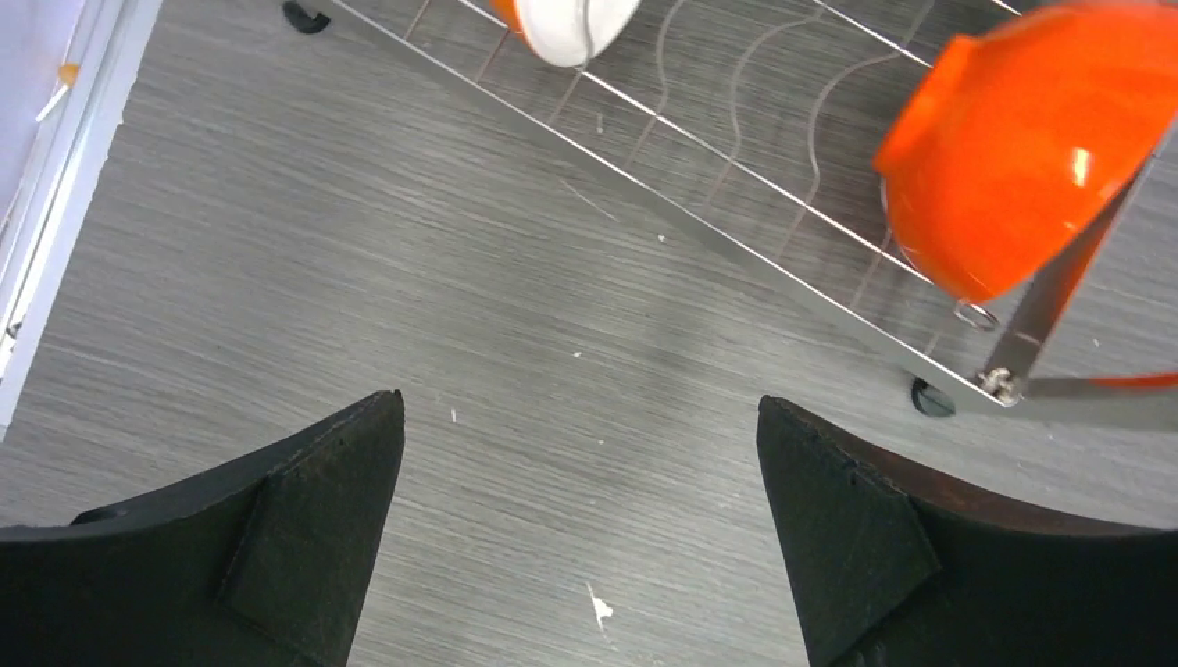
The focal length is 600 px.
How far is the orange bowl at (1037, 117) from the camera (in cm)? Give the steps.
Real size ≈ 7.2 cm
Opposite edges: (949, 45), (1111, 197)
Size in pixels = √((1111 − 949)² + (197 − 45)²) = 222 px
Distance = focal length × real size ÷ size in pixels = 600 × 7.2 ÷ 222 = 19.5 cm
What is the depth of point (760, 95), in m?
0.309
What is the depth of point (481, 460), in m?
0.303
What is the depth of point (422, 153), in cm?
31.1
